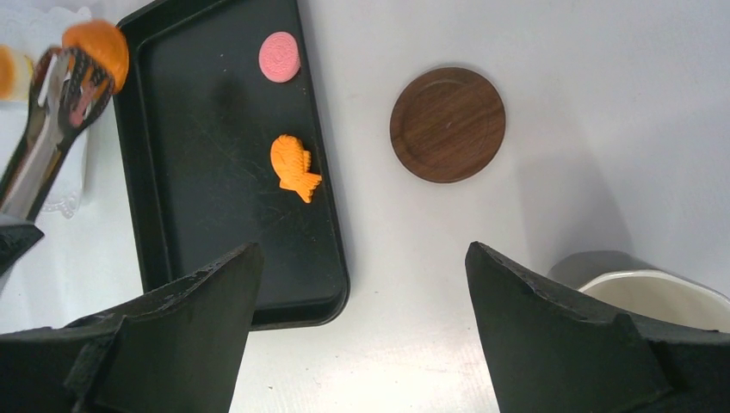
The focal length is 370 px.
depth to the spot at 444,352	299mm.
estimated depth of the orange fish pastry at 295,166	327mm.
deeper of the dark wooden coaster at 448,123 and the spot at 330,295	The spot at 330,295.
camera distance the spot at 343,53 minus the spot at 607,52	72mm.
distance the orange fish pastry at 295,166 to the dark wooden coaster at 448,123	136mm.
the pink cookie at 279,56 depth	339mm.
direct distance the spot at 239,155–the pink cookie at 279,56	102mm.
